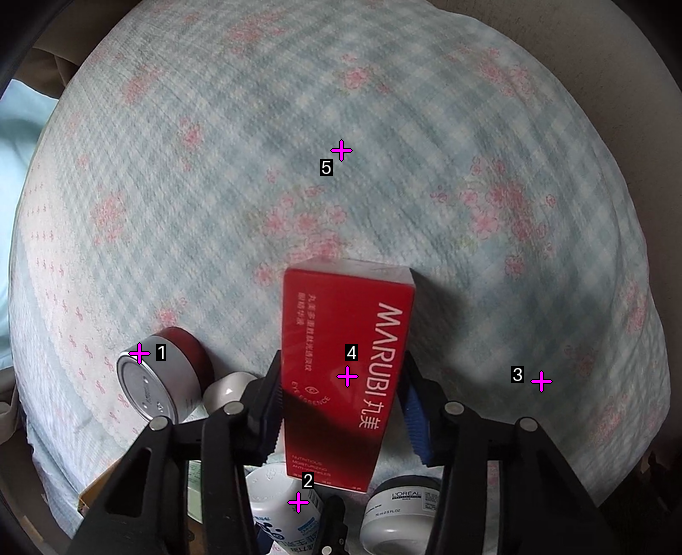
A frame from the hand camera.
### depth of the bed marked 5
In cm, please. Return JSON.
{"answer_cm": 10.6}

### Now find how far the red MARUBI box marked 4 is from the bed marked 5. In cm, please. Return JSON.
{"answer_cm": 9.5}

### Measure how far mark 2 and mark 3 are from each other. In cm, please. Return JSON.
{"answer_cm": 16.0}

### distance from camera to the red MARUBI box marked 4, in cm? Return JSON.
{"answer_cm": 8.2}

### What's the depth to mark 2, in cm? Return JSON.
{"answer_cm": 11.8}

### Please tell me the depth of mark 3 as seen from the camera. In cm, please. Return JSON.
{"answer_cm": 11.0}

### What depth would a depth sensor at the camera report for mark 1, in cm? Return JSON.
{"answer_cm": 10.2}

